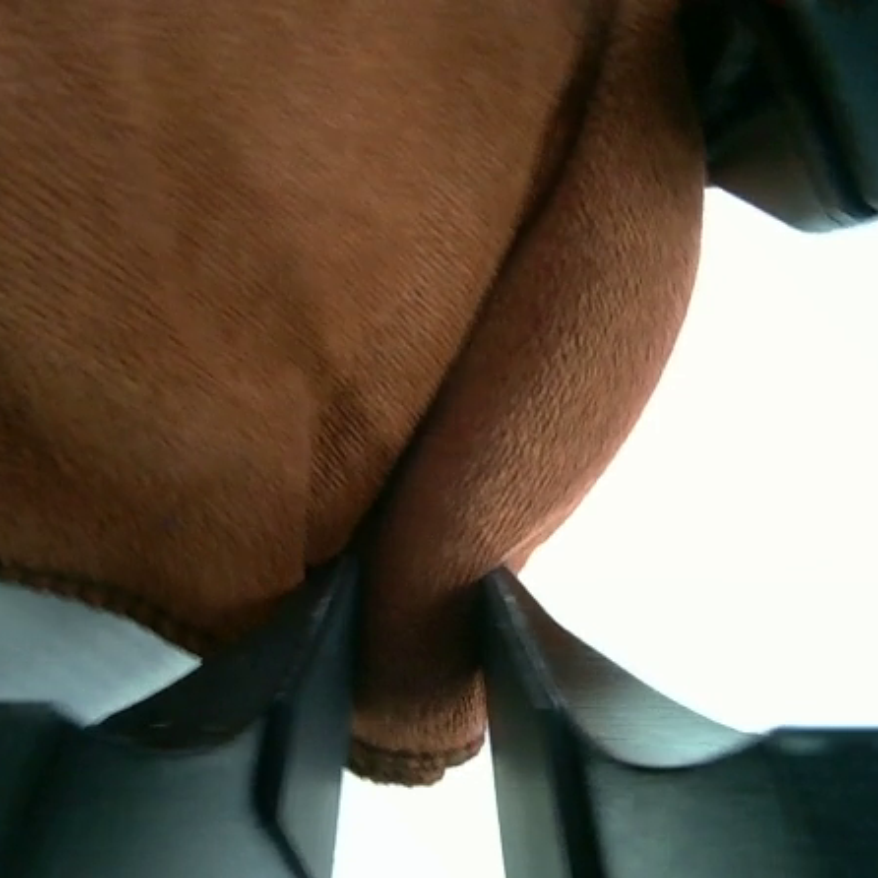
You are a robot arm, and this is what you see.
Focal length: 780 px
(1) left or right of the jaws: the brown towel near <146, 276>
Solution: left
